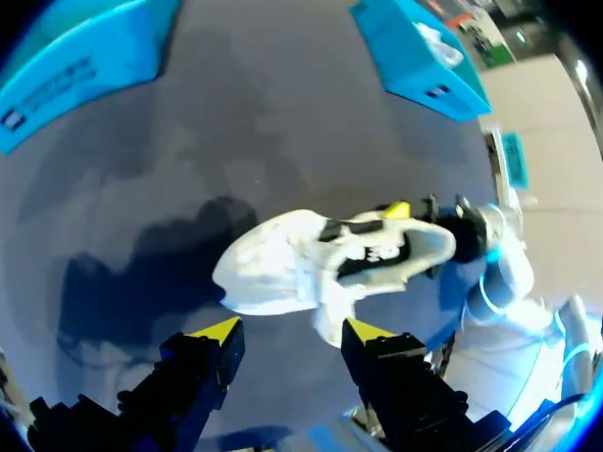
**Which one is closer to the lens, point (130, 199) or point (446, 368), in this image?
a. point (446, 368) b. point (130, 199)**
b. point (130, 199)

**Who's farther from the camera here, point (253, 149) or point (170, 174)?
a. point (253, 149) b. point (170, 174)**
a. point (253, 149)

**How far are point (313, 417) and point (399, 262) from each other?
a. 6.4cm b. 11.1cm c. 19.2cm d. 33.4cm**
d. 33.4cm

